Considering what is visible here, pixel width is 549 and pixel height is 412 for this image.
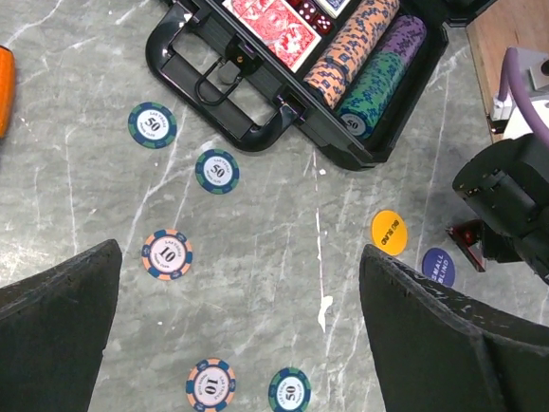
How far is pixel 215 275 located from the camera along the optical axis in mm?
338

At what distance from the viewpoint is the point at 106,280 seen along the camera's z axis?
13.0cm

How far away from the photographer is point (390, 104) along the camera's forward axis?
423 millimetres

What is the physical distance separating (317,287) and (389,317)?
0.270m

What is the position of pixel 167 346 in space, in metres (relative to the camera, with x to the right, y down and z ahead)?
(-0.082, 0.107, 0.309)

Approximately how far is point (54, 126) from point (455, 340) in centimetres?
31.1

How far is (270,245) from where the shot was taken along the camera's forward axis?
36.7 centimetres

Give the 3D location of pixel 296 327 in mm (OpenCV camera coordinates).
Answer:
(19, 107, 364)

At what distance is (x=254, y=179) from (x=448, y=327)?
300 mm

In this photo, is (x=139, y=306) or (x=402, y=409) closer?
(x=402, y=409)

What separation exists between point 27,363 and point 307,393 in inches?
12.12

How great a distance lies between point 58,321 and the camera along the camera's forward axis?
0.098 metres

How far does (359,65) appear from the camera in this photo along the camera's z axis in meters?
0.409

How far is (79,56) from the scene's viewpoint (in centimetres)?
31.9

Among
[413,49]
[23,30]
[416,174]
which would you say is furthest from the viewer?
[416,174]

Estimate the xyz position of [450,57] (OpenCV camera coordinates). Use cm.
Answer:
(23.4, -19.7, 54.9)

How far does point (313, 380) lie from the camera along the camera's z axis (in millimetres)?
362

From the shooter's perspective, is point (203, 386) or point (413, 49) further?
point (413, 49)

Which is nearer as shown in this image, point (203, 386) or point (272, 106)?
point (203, 386)

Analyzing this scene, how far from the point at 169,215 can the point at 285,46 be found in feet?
0.636

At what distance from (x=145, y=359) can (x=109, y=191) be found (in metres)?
0.129

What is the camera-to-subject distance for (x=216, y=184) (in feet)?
1.151

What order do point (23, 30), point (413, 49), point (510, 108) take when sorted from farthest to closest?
point (413, 49)
point (510, 108)
point (23, 30)
